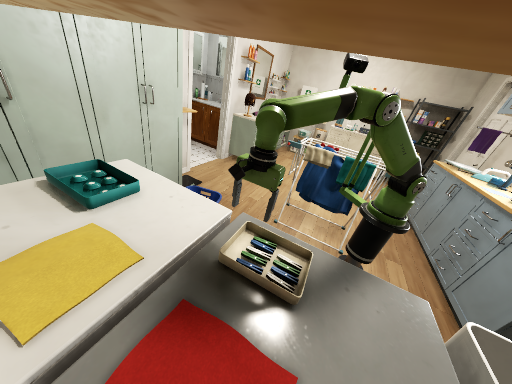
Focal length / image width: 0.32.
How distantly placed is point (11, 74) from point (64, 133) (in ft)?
0.984

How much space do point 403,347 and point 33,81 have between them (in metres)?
1.706

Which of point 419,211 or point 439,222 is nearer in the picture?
point 439,222

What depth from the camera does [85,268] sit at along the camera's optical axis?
0.392 metres

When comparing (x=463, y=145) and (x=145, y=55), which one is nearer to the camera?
(x=145, y=55)

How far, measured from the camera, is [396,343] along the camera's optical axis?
0.390 metres

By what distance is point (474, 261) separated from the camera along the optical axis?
142.5 cm

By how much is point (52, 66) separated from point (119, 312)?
1.277m

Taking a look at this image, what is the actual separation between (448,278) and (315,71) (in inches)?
174.50

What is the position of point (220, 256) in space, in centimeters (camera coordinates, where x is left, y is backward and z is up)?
(8.9, -46.3, -16.2)

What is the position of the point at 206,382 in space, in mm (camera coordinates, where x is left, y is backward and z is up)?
(76, -282, -292)

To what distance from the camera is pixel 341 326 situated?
39.8 centimetres

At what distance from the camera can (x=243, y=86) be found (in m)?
3.130

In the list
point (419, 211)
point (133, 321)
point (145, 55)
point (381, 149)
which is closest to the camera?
point (133, 321)

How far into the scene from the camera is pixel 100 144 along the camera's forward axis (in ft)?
4.039

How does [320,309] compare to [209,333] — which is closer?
[209,333]

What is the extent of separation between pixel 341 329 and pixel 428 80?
501.6 centimetres

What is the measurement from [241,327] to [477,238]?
7.036ft

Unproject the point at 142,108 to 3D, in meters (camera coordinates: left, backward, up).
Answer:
(0.853, -1.383, 0.628)

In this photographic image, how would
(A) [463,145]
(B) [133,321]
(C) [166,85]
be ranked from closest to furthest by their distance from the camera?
(B) [133,321] → (C) [166,85] → (A) [463,145]

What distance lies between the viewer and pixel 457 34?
60mm

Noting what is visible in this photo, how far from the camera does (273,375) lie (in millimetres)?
303

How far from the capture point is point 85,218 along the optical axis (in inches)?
20.13
